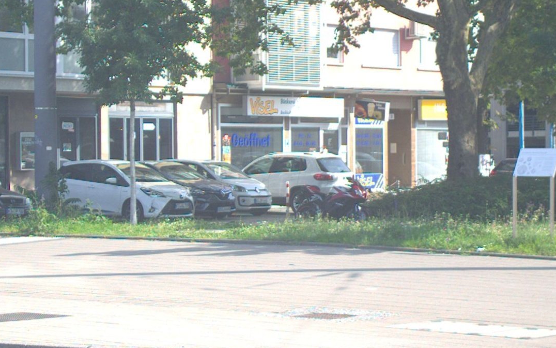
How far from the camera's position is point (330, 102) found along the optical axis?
62.3m

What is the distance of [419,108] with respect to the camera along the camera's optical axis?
61788mm

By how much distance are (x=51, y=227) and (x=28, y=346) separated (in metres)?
13.7

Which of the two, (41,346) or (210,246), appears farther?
(210,246)

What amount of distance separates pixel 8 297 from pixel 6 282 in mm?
1999

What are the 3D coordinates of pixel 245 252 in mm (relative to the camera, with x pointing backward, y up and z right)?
(-21590, -946, -392)

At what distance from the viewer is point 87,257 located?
2105 cm

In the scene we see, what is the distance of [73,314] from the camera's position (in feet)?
46.2

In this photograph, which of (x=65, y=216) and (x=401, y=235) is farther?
(x=65, y=216)

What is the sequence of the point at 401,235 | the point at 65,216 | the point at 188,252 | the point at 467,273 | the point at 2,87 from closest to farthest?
the point at 467,273, the point at 188,252, the point at 401,235, the point at 65,216, the point at 2,87

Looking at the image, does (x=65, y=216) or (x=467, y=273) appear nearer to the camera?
(x=467, y=273)

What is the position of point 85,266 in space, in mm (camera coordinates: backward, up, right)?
(-19983, -1039, -2178)

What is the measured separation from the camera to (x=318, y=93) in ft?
184

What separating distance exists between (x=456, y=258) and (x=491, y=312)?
17.2 feet

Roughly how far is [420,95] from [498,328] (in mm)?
48138

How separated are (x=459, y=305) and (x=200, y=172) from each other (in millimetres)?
25929

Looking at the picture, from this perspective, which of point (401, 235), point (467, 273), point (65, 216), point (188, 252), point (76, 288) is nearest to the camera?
point (76, 288)

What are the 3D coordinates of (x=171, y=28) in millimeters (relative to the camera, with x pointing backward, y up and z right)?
(-29829, 2439, -1799)

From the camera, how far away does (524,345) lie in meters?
12.9

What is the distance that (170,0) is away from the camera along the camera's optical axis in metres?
30.4

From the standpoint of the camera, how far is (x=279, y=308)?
15034 millimetres

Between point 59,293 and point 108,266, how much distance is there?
3.78 metres

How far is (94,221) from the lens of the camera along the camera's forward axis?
2701 centimetres
